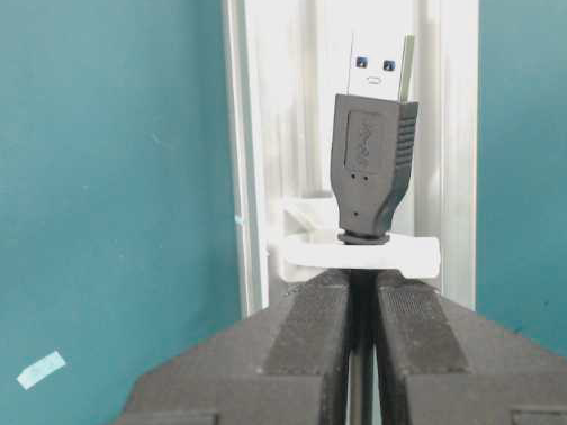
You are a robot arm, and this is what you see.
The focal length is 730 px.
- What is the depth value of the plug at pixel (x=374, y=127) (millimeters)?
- Roughly 127 mm
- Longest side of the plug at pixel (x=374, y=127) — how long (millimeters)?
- Roughly 37 mm
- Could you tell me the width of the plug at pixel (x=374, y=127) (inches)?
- Roughly 0.6 in
